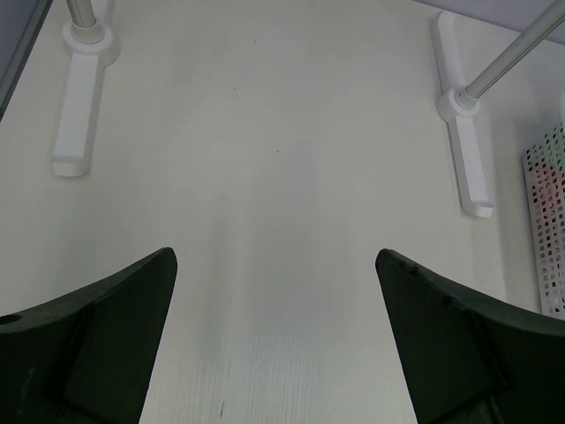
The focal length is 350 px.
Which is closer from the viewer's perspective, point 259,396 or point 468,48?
point 259,396

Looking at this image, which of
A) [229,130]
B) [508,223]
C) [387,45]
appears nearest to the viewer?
[229,130]

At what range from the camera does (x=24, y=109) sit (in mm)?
386

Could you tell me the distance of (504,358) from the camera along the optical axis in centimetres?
6.8

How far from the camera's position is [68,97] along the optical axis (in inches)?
15.09

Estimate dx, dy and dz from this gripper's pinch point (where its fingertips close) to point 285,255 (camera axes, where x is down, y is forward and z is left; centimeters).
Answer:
(2.8, 25.1, -0.4)

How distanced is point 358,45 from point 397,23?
4.09 inches

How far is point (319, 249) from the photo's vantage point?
0.413 m

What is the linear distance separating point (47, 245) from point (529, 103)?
2.453ft

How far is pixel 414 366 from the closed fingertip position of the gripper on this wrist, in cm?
6.5

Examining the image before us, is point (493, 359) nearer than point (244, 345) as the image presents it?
Yes

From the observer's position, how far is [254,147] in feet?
1.437

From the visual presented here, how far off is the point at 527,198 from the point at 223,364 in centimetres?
50.0

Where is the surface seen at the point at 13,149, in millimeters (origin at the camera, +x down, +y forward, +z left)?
(-71, 369, 293)

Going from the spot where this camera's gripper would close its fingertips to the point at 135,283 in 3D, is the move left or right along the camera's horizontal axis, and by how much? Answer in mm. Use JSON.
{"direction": "left", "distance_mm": 45}

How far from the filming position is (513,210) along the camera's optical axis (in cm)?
50.5

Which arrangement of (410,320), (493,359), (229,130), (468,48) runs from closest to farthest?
(493,359)
(410,320)
(229,130)
(468,48)

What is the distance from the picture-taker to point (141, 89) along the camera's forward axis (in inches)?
16.86

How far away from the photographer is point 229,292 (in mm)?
373

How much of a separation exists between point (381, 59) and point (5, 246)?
1.817ft

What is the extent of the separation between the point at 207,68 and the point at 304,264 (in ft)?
0.955

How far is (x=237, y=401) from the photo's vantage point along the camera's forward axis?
13.37 inches

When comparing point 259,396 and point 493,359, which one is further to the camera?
point 259,396

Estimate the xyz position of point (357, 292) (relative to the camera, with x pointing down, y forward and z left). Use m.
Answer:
(0.092, 0.406, -0.088)

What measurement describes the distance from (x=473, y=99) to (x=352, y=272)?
1.051 feet

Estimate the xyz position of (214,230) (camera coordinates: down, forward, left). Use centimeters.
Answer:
(1.7, 39.1, 7.9)

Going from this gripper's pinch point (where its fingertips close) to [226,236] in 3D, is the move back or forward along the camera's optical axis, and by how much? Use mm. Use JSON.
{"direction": "forward", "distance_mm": 243}
